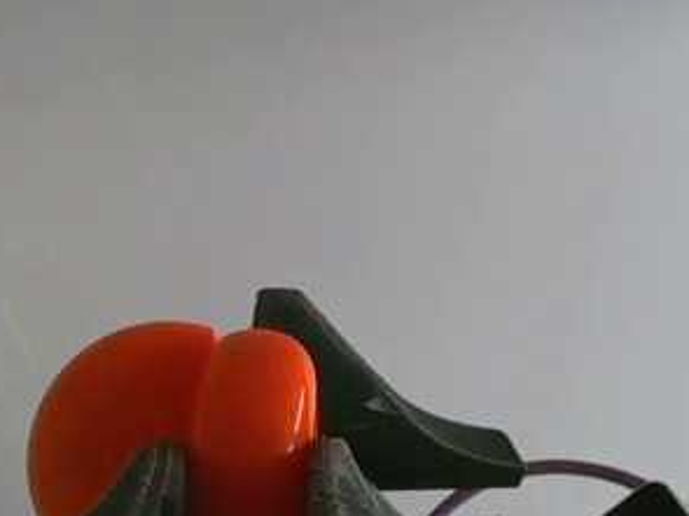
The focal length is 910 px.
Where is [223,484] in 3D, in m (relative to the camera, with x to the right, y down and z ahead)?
(-0.018, 0.034, 0.132)

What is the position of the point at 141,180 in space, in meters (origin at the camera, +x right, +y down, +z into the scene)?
(-0.154, -0.058, 0.684)

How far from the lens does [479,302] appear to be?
29.16 inches

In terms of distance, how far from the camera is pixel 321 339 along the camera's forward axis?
0.257 m

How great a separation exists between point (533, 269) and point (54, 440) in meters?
0.628

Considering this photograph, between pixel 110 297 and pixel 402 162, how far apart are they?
24.9 cm

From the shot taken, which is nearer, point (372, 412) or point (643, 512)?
point (372, 412)

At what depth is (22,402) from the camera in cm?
68.6

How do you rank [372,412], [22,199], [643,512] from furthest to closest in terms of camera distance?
[22,199] > [643,512] > [372,412]

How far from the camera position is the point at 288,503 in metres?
0.135

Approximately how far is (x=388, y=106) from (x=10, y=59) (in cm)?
28.4

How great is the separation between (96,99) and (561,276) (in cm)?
39.2

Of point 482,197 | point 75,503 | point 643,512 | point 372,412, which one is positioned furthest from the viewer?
point 482,197

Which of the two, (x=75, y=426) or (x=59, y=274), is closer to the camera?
(x=75, y=426)

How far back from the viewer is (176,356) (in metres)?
0.157

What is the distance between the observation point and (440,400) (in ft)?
2.443

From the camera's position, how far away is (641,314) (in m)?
0.767

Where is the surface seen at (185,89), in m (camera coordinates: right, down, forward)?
(-0.120, -0.125, 0.683)

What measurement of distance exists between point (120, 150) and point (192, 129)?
5.7 centimetres

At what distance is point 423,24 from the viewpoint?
70.9cm

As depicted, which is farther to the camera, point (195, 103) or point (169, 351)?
point (195, 103)

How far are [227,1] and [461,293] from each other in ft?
0.949

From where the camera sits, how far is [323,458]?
0.128 meters
